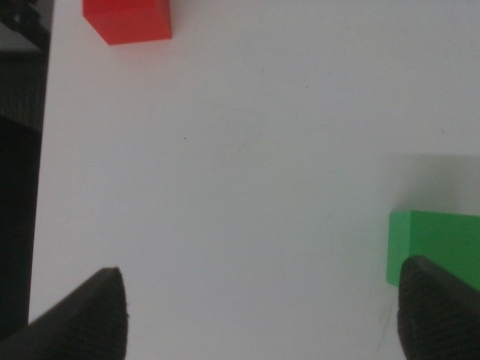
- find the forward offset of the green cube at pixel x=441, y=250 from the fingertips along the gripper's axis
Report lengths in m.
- Roughly 0.145 m.
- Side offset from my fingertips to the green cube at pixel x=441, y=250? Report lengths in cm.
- 11.3 cm right.
